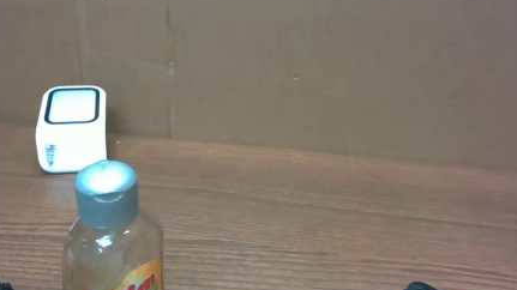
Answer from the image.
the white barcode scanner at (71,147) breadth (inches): 3.5
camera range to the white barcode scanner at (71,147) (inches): 20.2
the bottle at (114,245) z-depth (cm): 19.7
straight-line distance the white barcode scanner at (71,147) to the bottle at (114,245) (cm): 35.0
